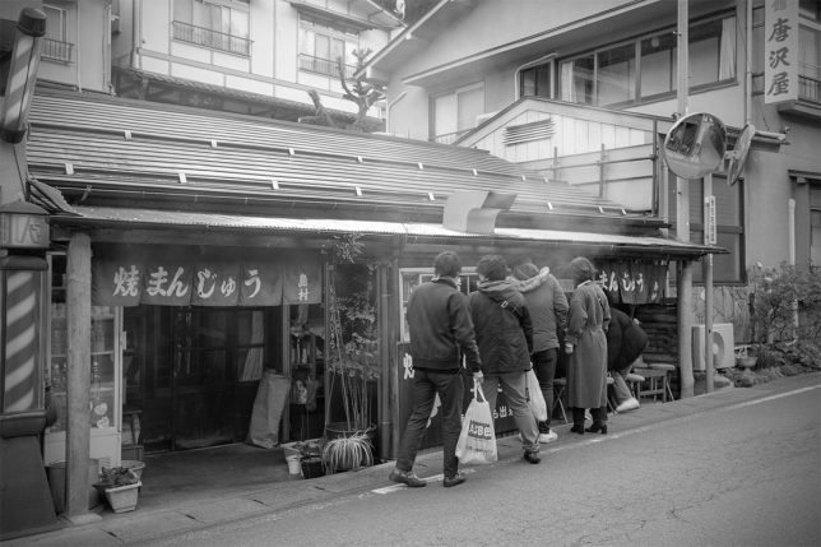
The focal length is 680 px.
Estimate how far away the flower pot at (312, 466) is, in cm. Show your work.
Endpoints: (300, 468), (324, 468)
Real span ≈ 28.2 cm
Span in pixels = 324 - 300 = 24 px
Distance = focal length * real span / span in pixels = 680 * 28.2 / 24 = 799.0 cm
